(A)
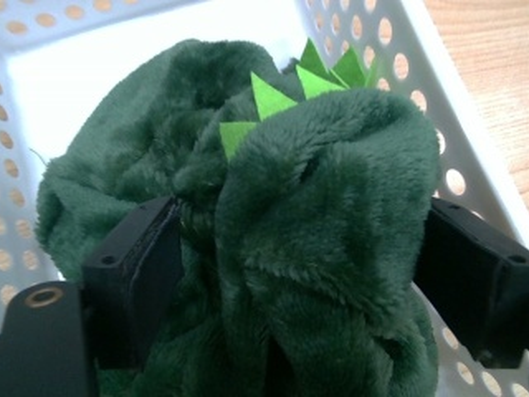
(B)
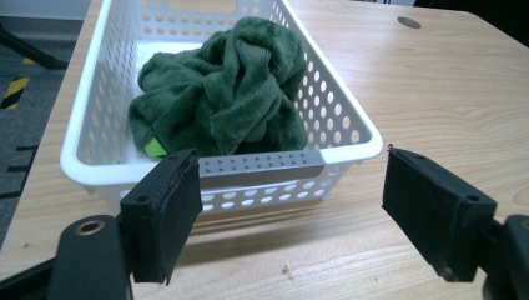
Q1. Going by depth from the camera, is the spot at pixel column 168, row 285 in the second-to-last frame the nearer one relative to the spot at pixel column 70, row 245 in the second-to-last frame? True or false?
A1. True.

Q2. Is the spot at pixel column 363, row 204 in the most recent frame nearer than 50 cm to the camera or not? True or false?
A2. True.

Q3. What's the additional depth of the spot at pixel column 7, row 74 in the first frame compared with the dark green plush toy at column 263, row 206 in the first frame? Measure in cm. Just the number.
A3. 9.5

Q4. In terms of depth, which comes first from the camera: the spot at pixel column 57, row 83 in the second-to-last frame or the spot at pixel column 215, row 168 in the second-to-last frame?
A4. spot at pixel column 215, row 168 in the second-to-last frame

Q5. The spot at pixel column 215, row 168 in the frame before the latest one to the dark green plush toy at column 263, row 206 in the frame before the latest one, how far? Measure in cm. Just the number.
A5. 2.4

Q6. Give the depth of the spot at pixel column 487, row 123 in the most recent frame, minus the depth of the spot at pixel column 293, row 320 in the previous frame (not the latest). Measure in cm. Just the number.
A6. 26.1

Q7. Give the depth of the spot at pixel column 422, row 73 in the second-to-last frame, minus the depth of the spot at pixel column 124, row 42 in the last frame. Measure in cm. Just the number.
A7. -14.0

